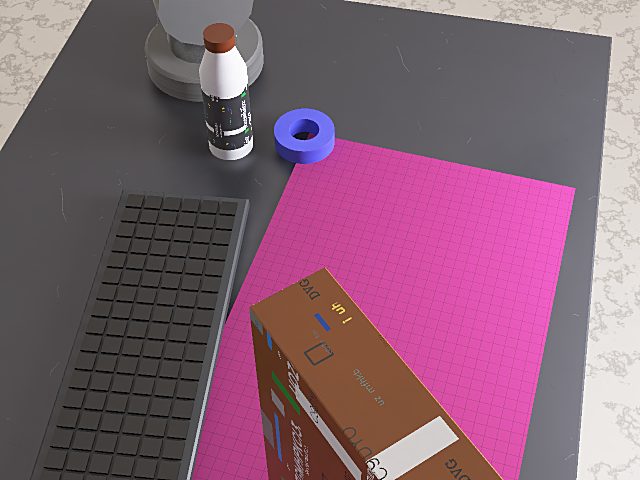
the keyboard at (146, 342) distance from lens (centimeters): 89.7
the keyboard at (146, 342) / point (447, 443) distance (centimeters): 42.2
estimated depth of the bottle at (225, 94) (centimeters): 99.2
nearest to cam (point (126, 100)|point (484, 413)): point (484, 413)
measured depth of point (225, 116) (centimeters): 101.5
3D dist the bottle at (225, 94) to point (25, 464) (centimeters): 39.5
point (447, 443) vs point (25, 464) farther: point (25, 464)
depth to point (113, 280) (centimeters): 94.1
